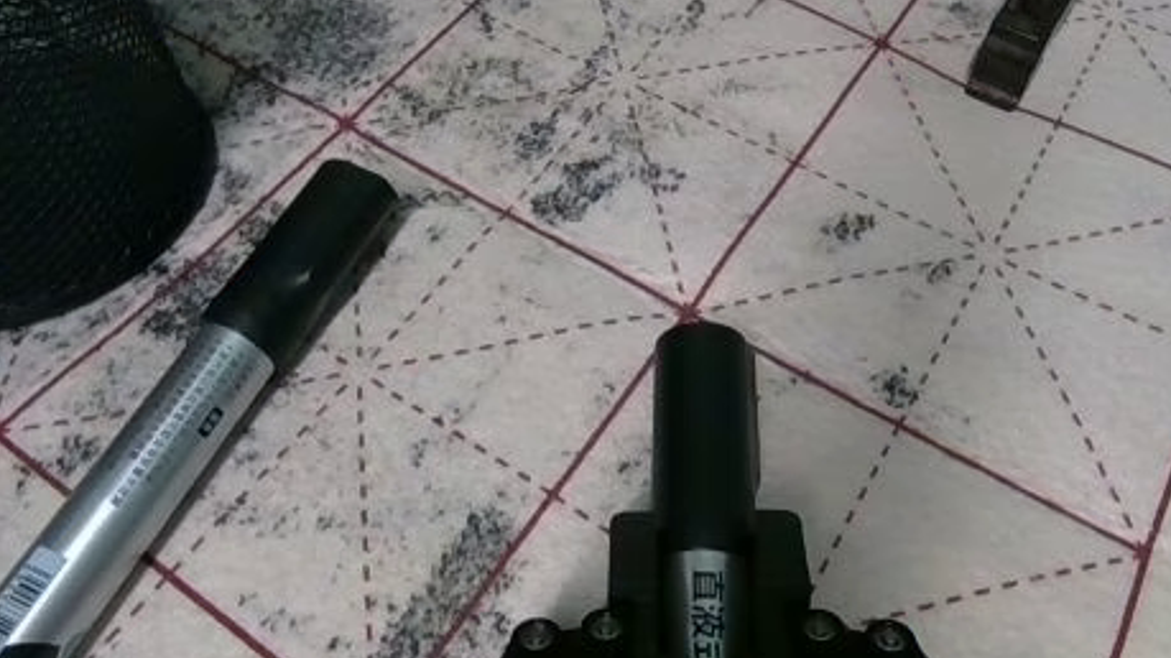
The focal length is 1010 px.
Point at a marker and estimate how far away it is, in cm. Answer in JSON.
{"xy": [281, 299], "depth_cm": 19.9}
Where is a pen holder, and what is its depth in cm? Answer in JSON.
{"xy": [31, 141], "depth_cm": 18.5}
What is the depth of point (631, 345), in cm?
21.0
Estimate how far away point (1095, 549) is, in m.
0.18
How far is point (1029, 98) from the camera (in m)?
0.26
